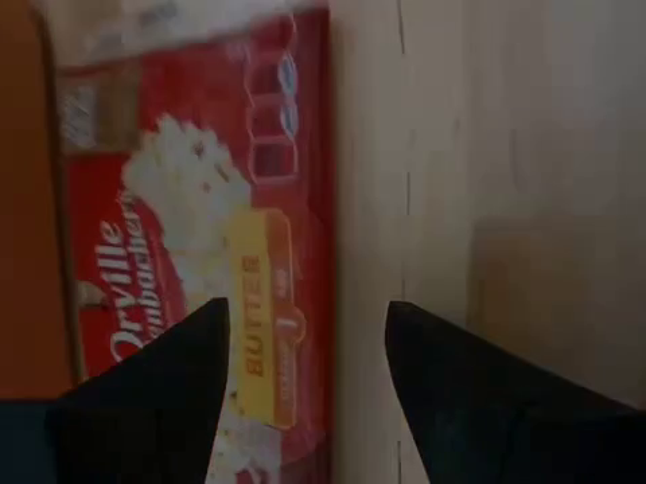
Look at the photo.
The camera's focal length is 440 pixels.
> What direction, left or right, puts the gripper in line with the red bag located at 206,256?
left
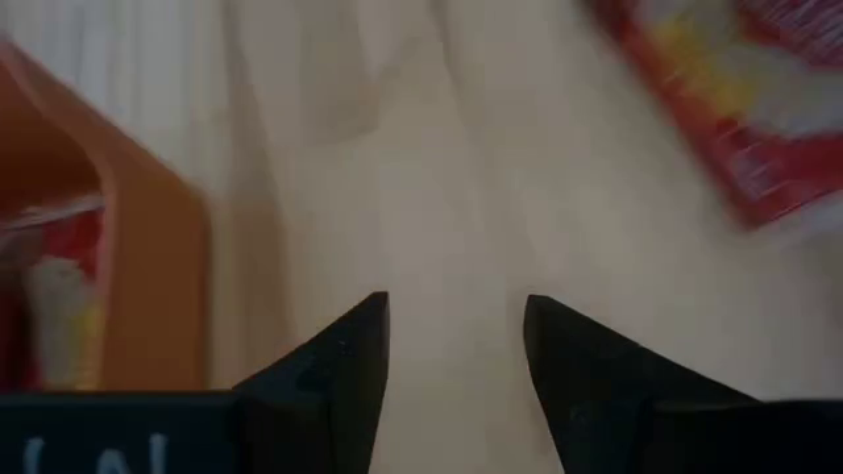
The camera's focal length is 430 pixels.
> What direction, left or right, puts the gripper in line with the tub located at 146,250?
left
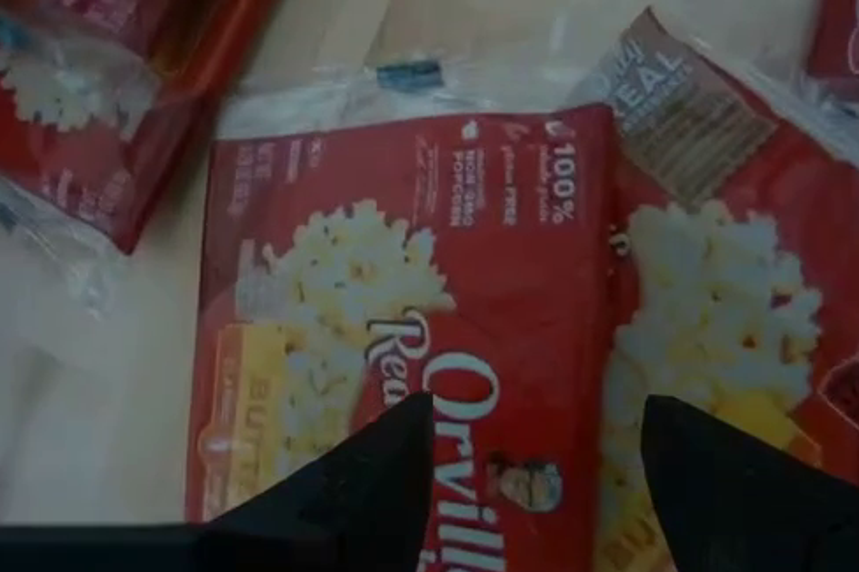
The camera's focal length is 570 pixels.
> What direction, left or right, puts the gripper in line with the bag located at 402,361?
left
